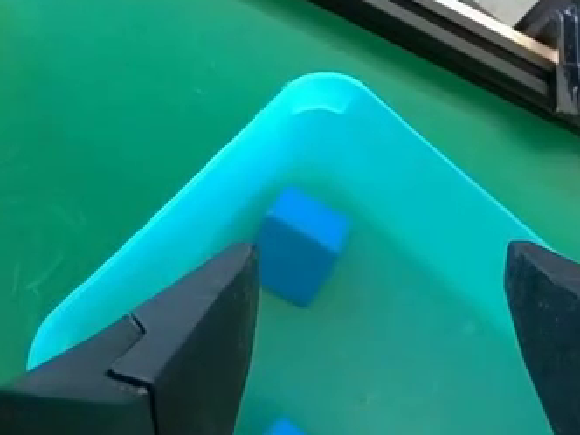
Which is more close to camera, the translucent teal plastic bin located at (x=397, y=338) or the spot at (x=46, y=425)?
=> spot at (x=46, y=425)
Which is more close to camera, the spot at (x=194, y=294) or the spot at (x=414, y=345)?
=> spot at (x=194, y=294)
Would you say the spot at (x=332, y=170) lies more than 15 in from where the camera is?
=> No.
Check whether the distance from the camera to the spot at (x=240, y=126) is below 4 in.
=> No.
Under 5 in from the camera, the spot at (x=575, y=149)?
=> No.
For this image, determine the depth of the spot at (x=545, y=133). Answer in inches.
=> 10.2
How much is the distance from the spot at (x=240, y=126) to the translucent teal plastic bin located at (x=397, y=338) (inches)?
=> 4.3
